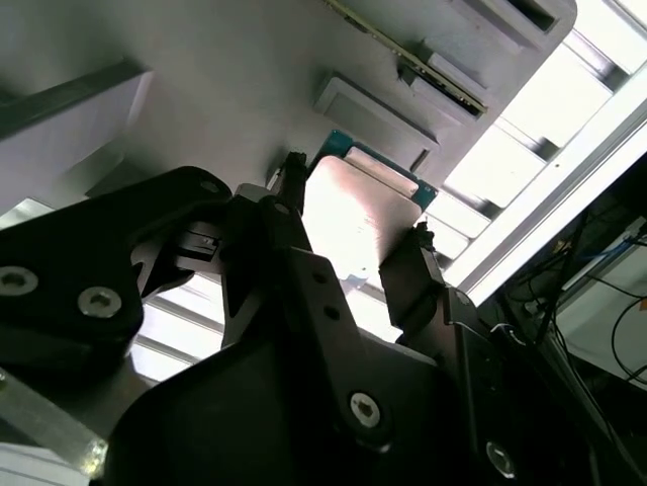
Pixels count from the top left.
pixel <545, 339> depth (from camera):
1.058 meters
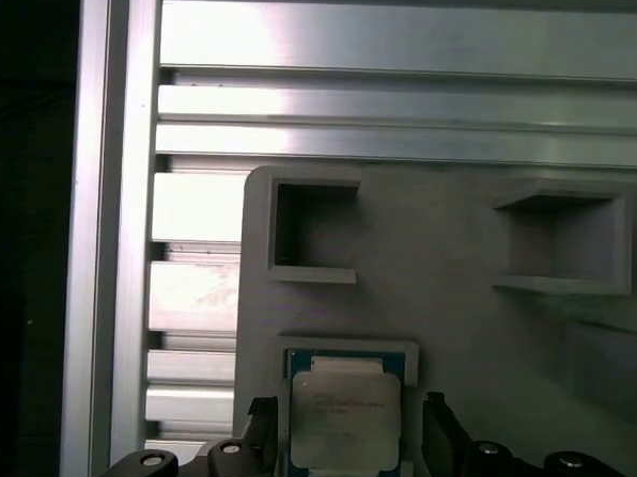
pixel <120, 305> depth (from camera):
0.190 meters
